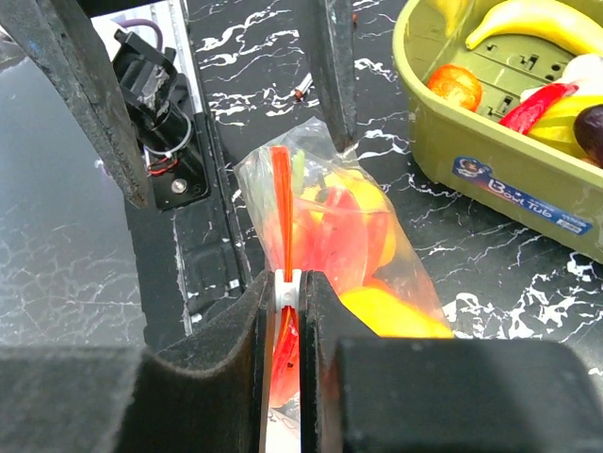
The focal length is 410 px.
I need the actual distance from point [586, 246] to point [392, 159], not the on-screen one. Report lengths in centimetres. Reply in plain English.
Going straight from point [586, 246] to point [392, 159] covers 21.0 cm.
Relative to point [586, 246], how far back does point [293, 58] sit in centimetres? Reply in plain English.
Behind point [586, 246], at a greater camera distance, sits point [293, 58], by 19.7 cm.
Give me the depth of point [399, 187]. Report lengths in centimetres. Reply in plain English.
Looking through the camera, point [399, 187] is about 45.3 cm away.
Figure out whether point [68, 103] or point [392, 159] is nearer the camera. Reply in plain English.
Looking at point [392, 159] and point [68, 103], what sits nearer the lens is point [68, 103].
